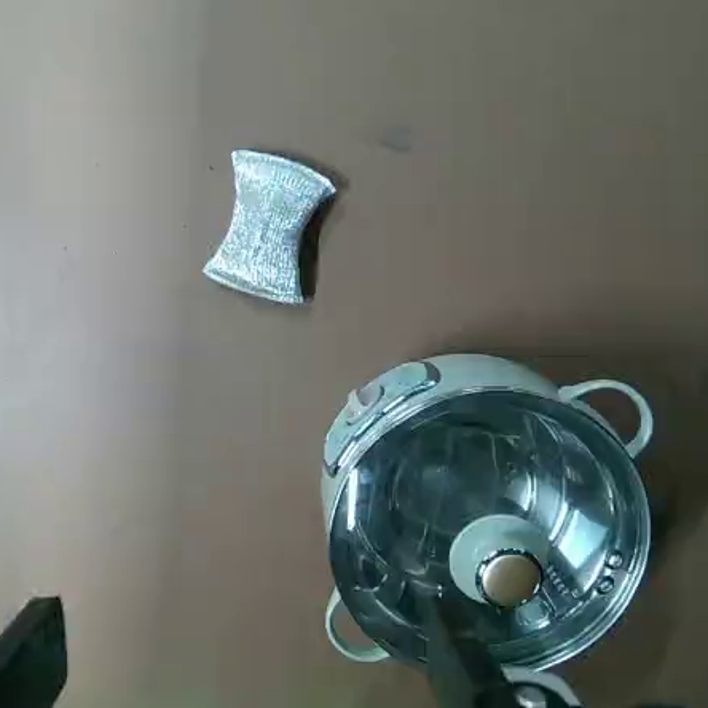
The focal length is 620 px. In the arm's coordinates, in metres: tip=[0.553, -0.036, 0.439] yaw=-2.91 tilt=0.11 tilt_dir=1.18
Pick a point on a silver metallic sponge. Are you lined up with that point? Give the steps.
Silver metallic sponge: at (278, 192)
Spot straight below the gripper: (307, 350)
Gap right in the picture ≈ -0.024 m
Gap up in the picture ≈ 0.141 m
Picture right, in the arm's axes = (cos(yaw), sin(yaw)) = (cos(-2.91), sin(-2.91)) = (-0.973, -0.230)
Picture up, in the arm's axes = (-sin(yaw), cos(yaw)) = (0.230, -0.973)
Move = gap right × picture right + gap up × picture up = -0.024 × (-0.973, -0.230) + 0.141 × (0.230, -0.973) = (0.056, -0.132) m
Target = tip + move = (0.553, -0.036) + (0.056, -0.132) = (0.609, -0.168) m
Length of the move = √(0.056² + (-0.132)²) = 0.143 m
Lined up (within 0.02 m)? 0.143 ≥ 0.02, so no
